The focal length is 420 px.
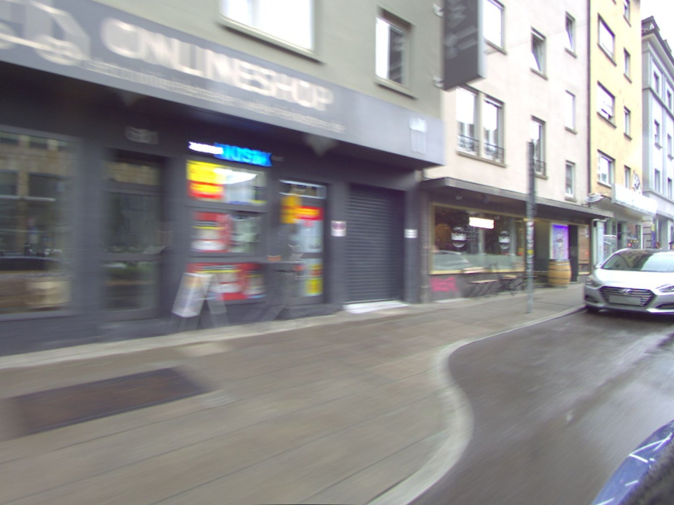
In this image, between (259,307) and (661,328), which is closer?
(259,307)

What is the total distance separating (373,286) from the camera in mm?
9722

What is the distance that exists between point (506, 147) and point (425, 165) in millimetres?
4797

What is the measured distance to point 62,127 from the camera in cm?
535

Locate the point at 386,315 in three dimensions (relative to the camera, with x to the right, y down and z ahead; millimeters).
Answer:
(964, 1192, 8336)

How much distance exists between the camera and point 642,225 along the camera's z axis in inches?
967

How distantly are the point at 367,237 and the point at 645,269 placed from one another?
238 inches

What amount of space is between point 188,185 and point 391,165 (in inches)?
194

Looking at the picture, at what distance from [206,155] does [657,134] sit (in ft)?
99.6

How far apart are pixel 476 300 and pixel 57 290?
30.4 feet

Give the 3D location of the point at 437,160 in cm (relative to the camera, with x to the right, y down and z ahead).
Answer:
(225, -200, 961)

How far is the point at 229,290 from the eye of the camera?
276 inches

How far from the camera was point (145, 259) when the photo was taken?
6561 millimetres

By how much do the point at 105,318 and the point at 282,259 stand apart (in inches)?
116

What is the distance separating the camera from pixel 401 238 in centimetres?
1026

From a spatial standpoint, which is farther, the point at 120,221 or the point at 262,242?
the point at 120,221

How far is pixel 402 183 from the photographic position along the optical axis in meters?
10.0

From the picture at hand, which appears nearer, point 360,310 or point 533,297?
point 360,310

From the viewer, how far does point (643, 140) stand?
2432 centimetres

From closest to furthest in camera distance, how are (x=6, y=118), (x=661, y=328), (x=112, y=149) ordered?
(x=6, y=118) < (x=112, y=149) < (x=661, y=328)

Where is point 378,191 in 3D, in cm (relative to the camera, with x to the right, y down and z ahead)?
(97, -139, 988)

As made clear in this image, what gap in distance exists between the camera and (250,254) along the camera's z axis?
729 cm

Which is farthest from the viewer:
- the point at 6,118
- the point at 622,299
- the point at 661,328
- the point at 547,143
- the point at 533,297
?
the point at 547,143
